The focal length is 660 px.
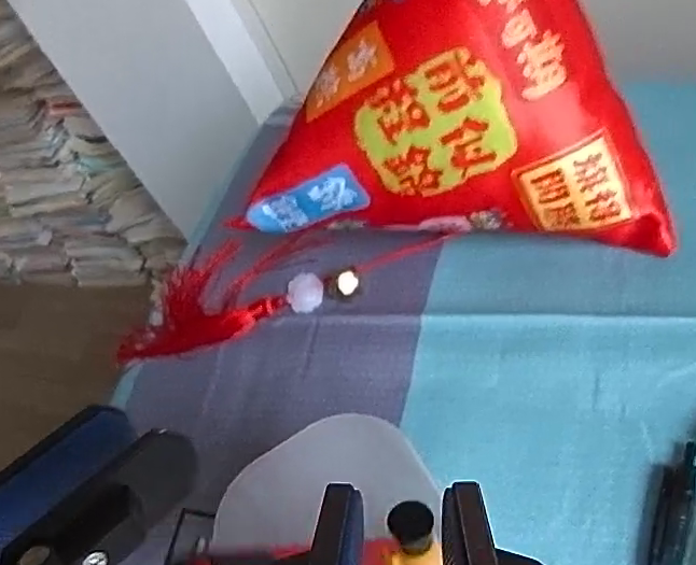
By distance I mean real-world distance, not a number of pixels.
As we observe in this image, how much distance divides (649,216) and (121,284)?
1201 millimetres

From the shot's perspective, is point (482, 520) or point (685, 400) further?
point (685, 400)

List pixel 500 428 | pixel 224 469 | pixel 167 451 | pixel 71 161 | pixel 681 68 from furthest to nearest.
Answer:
pixel 71 161
pixel 681 68
pixel 224 469
pixel 500 428
pixel 167 451

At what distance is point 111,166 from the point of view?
3.293 feet

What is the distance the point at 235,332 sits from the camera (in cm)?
36.3

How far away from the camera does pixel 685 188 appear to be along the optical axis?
0.312 meters

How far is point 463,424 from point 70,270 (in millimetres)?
1253

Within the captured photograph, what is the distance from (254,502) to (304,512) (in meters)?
0.016

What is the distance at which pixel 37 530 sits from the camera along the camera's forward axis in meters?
0.119

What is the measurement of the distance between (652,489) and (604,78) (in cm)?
17.7

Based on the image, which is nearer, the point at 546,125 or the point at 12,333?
the point at 546,125

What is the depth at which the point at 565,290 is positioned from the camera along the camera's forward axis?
0.302 meters

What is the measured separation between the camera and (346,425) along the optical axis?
19.5 centimetres

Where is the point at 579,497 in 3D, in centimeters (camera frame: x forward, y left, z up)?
(24.2, -9.1, -8.5)

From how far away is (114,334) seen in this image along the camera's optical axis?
4.080 ft

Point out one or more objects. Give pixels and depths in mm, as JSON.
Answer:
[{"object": "table", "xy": [572, 350], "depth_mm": 281}, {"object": "translucent cup", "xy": [324, 457], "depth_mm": 192}]

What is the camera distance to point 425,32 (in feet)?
0.836

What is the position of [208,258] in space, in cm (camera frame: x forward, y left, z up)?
(41.2, 8.8, 1.5)
